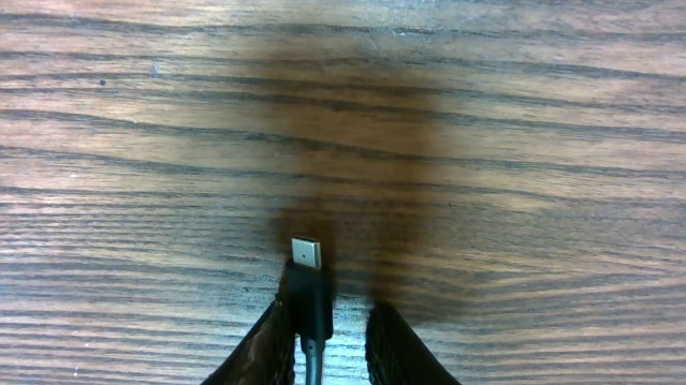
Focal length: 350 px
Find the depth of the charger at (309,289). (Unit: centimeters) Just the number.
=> 8.8
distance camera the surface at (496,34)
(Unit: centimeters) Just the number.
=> 7.5
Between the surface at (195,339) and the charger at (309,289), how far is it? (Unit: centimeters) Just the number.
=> 4.1
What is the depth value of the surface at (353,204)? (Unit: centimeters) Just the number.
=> 8.7
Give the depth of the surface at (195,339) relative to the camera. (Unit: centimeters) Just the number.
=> 10.1
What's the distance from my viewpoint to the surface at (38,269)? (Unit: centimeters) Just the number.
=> 9.6
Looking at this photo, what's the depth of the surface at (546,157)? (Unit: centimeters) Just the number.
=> 8.2
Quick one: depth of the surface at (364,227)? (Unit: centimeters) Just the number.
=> 8.9
